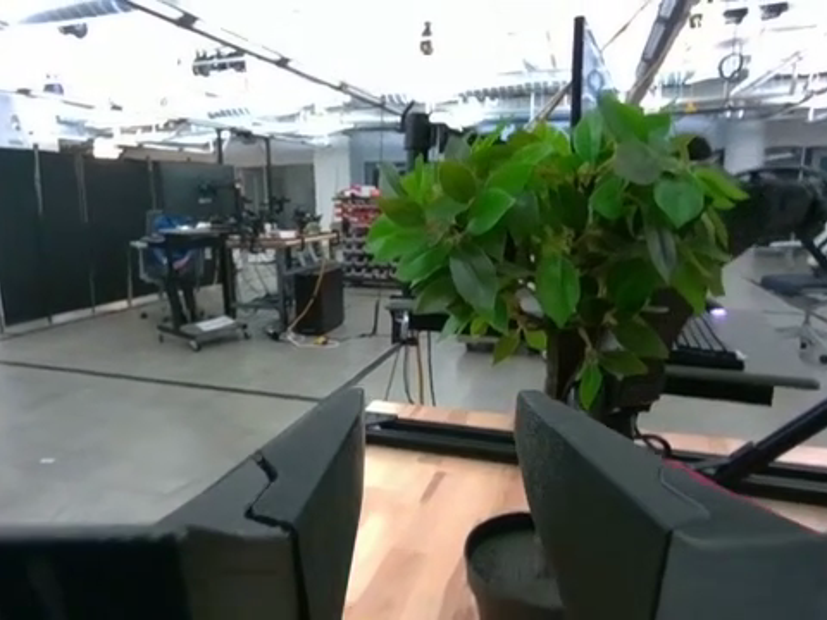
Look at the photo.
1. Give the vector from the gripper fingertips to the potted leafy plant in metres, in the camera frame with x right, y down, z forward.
(0.084, -0.067, 0.215)
